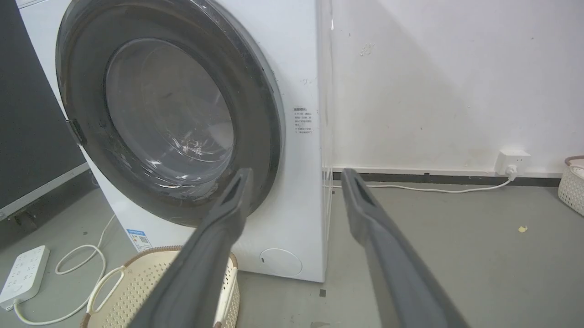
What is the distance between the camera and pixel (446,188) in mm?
about 910 mm

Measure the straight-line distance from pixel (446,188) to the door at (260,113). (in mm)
about 910 mm

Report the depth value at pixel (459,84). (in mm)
about 763 mm

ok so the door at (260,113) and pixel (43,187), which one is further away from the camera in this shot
pixel (43,187)

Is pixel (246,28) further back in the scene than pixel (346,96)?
no

